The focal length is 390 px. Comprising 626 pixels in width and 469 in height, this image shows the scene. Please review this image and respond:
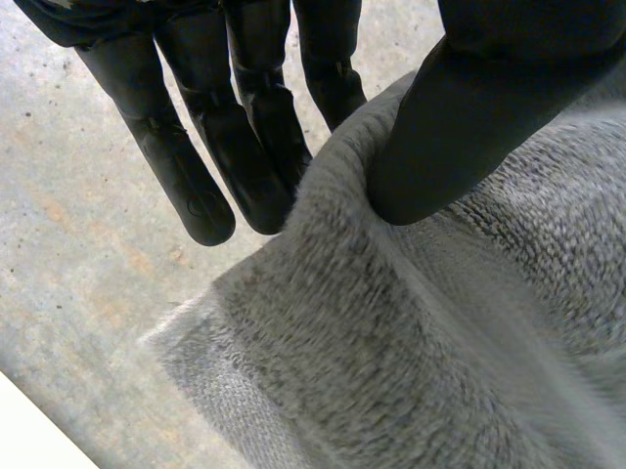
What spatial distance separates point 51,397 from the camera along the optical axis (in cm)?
61.9

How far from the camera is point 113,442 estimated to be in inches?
24.92

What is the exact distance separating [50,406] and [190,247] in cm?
33.8

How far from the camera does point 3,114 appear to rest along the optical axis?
0.63 meters

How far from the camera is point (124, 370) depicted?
0.64 m

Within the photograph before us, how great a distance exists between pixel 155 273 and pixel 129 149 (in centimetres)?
22.0

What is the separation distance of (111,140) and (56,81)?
0.434 ft

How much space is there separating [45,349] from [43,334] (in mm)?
24

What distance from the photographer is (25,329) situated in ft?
2.03

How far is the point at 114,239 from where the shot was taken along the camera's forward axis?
650 mm

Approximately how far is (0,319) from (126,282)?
0.20 metres

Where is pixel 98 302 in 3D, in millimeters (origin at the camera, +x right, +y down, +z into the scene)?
(-362, 109, 640)

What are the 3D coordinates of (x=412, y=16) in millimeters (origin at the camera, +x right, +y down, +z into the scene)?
(200, -453, 777)

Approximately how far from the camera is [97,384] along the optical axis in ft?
2.08

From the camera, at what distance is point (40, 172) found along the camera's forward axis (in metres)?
0.63

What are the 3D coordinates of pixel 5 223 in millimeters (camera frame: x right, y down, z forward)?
(-503, -24, 620)

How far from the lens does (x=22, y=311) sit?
0.62 meters

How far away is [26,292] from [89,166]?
0.23 metres
